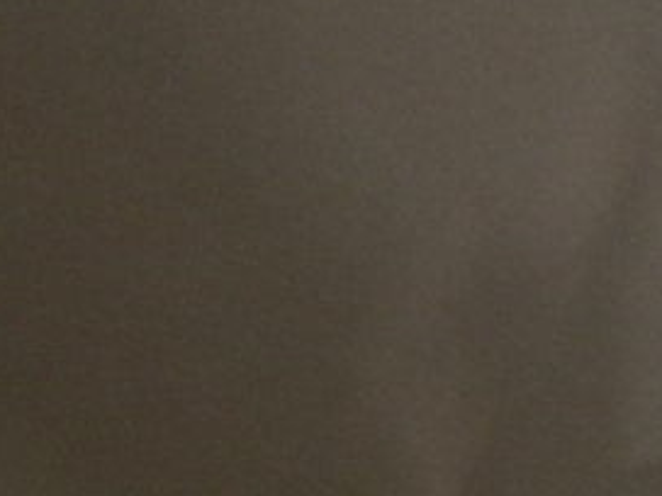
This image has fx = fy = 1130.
From the camera, how far is the spot at [575, 10]?
Answer:
17 centimeters
Depth reading at the spot at [651, 254]?
Answer:
17 centimeters
Depth of the spot at [193, 120] from the viewer?
Answer:
16 centimeters
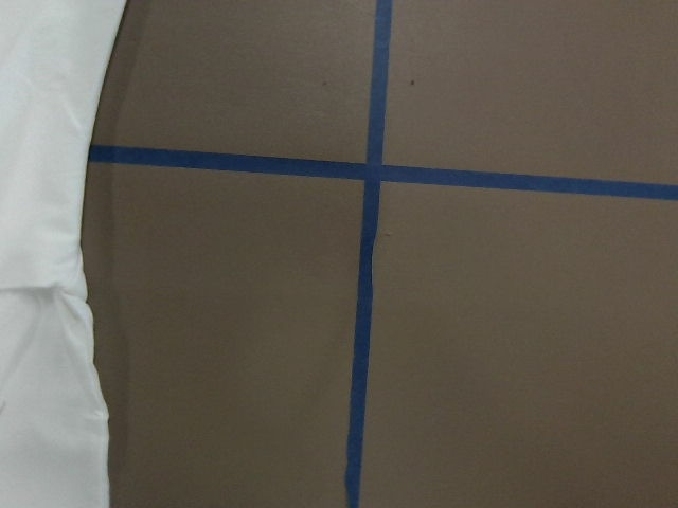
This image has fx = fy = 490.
From the camera, how far is the spot at [263, 352]?
Answer:
30 centimeters
Depth reading at the spot at [58, 86]?
Answer:
28 centimeters
Depth of the spot at [161, 367] from the viewer?
Answer:
29 centimeters
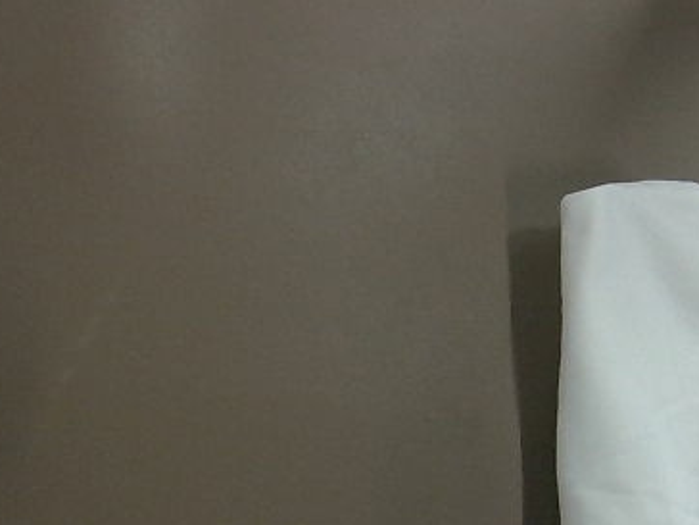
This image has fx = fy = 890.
From the camera, how far is the spot at [85, 233]?
Answer:
31 centimeters
Depth reading at the spot at [605, 77]?
Answer:
45 centimeters
Depth of the spot at [448, 447] from the viewer?
Answer:
34 centimeters
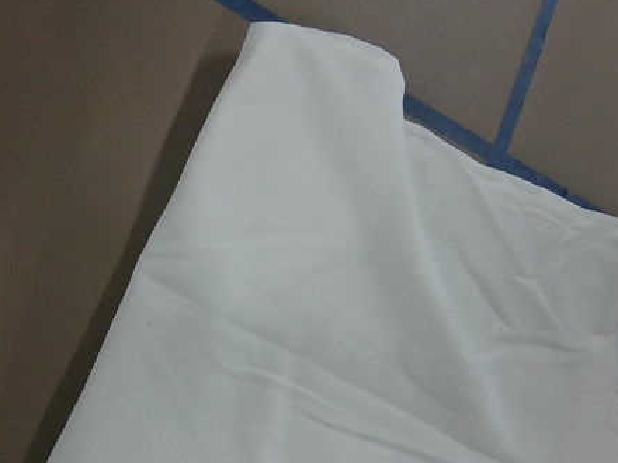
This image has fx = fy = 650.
From the camera, how far is the spot at [504, 277]?
Answer:
36 centimeters
Depth reading at the spot at [492, 421]?
Answer:
35 centimeters
Depth of the spot at [357, 247] from the viewer?
Answer:
32 centimeters
